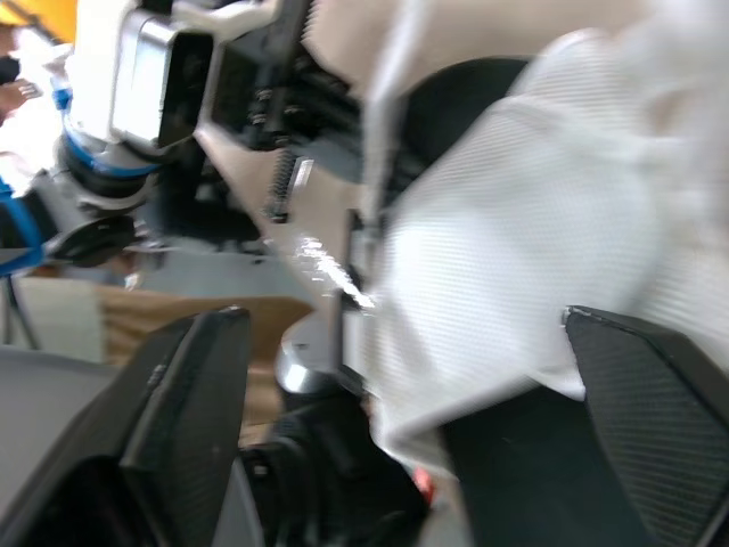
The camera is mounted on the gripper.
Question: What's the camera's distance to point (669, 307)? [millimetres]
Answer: 94 mm

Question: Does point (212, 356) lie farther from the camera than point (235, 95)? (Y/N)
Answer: N

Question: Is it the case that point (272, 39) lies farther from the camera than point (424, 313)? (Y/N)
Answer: Y

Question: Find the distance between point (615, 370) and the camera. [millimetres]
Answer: 81 mm

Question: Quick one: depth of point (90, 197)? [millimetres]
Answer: 286 mm

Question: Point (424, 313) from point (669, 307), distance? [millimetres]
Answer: 63 mm

